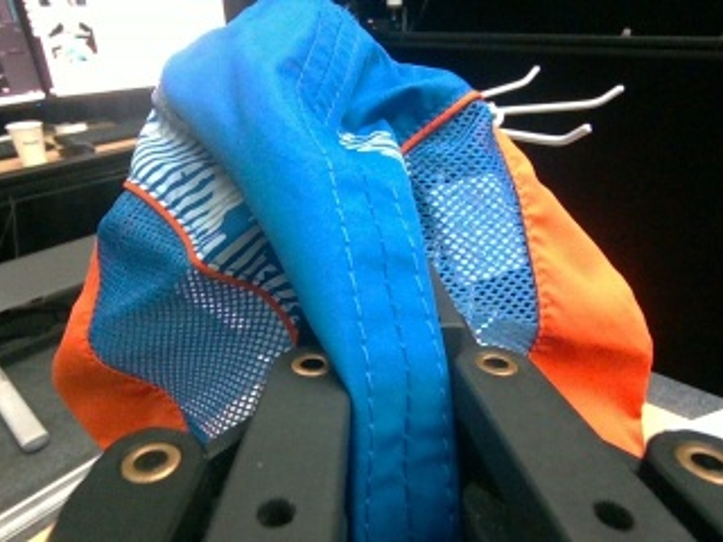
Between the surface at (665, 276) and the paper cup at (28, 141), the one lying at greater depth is the surface at (665, 276).
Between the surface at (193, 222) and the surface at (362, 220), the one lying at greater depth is the surface at (193, 222).
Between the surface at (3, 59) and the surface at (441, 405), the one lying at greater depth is the surface at (3, 59).
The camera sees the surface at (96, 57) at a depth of 1297 millimetres.
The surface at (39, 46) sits 1196 millimetres from the camera.
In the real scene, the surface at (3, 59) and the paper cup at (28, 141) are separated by 362 millimetres, point to point.
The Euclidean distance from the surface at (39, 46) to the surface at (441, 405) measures 1520 millimetres.
